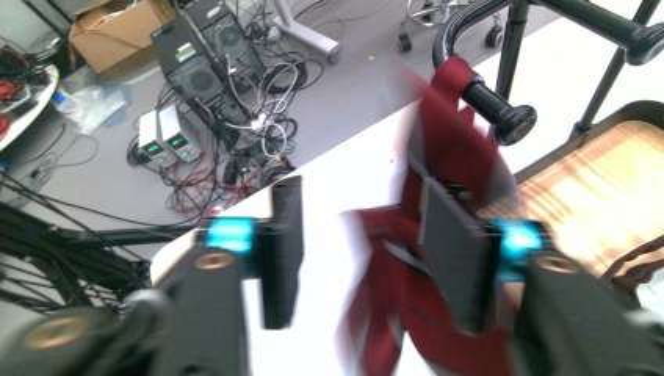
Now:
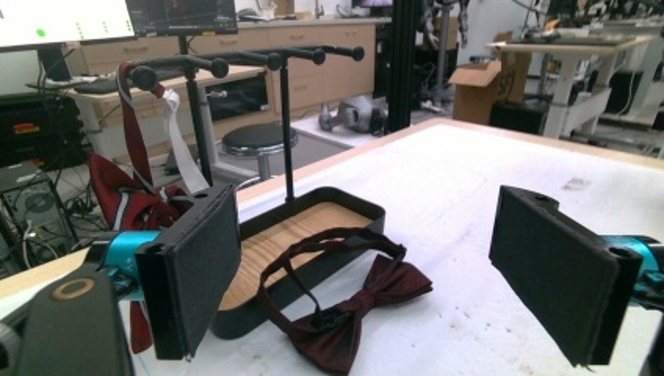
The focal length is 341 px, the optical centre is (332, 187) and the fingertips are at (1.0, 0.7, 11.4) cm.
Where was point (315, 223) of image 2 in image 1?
[619, 166]
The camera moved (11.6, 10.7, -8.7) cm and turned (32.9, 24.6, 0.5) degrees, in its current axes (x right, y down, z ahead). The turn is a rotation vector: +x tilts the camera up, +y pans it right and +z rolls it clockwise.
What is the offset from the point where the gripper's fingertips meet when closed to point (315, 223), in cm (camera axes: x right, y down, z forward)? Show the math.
Match in image 1: (619, 166)
Lens distortion: small
Corrected for the turn = (619, 166) rotated by (-32.9, -24.6, -0.5) degrees = (444, 360)
Shift in y = 360 - 223 = 137 px
Pixels from centre = 360 - 187 = 173 px
Depth = (focal length * move down - pixels from centre * move ahead) / shift = (341 * 10.7 - 173 * (-8.7)) / 137 = (3648.7 - (-1505.1)) / 137 = 5153.8 / 137 = 37.6 cm
Right of the camera = (x - centre x) * depth / focal length = (315 - 332) * 37.6 / 341 = -1.9 cm
Down from the camera = (y - centre y) * depth / focal length = (223 - 187) * 37.6 / 341 = 4.0 cm
From the fingertips = (right, down, depth) - fingertips = (-1.9, 4.0, 37.6) - (1.0, 0.7, 11.4) = (-2.9, 3.3, 26.2) cm
Between the fingers? no
